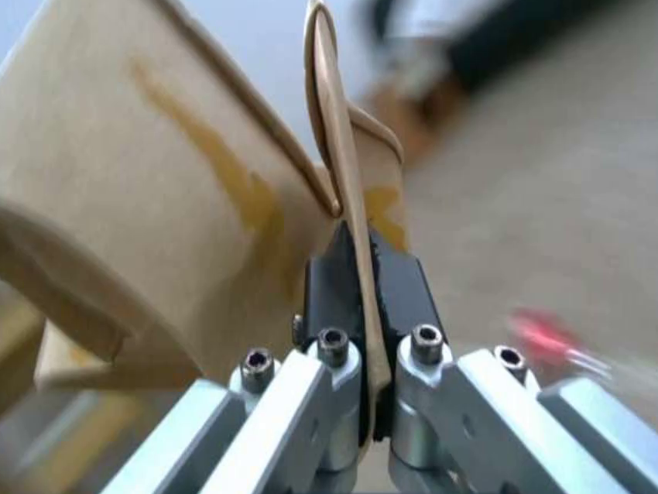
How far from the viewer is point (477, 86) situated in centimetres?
233.0

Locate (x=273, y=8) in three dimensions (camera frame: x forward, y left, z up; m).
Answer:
(2.439, 0.359, 1.166)

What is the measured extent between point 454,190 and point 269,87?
52.52 inches

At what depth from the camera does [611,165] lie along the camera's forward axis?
94.5 cm

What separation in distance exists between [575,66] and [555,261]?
1034 millimetres

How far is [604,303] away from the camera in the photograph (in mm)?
681

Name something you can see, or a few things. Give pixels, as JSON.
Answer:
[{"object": "box", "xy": [144, 202]}]

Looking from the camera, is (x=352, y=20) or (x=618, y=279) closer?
(x=618, y=279)

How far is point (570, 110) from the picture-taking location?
1320 millimetres

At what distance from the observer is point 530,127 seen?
4.762 ft

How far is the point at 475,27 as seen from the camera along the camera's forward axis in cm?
216.3

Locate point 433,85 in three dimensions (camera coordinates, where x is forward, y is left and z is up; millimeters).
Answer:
(2331, -643, 748)

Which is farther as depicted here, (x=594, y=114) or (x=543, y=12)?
(x=543, y=12)

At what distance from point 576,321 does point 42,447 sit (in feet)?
5.428

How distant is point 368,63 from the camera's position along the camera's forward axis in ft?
8.993

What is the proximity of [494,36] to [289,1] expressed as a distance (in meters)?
1.291

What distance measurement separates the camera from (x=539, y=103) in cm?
155.7
